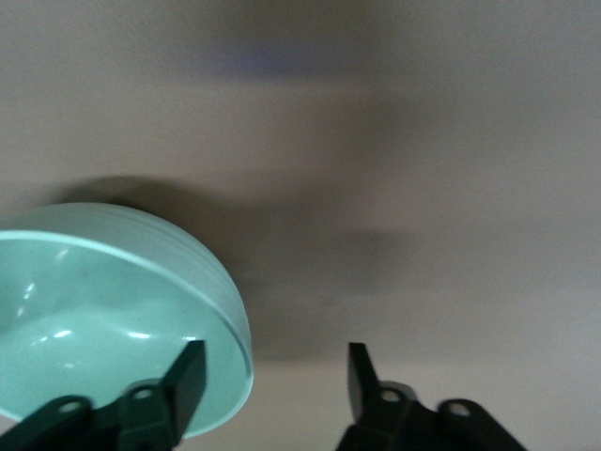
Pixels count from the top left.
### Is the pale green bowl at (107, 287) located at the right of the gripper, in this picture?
no

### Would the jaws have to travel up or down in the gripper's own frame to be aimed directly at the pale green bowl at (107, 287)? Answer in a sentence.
In the end effector's frame, the vertical direction toward the pale green bowl at (107, 287) is up.

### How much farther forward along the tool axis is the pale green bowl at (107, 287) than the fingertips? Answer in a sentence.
Measured along the approach axis, the fingertips are short of the pale green bowl at (107, 287) by 29 millimeters.

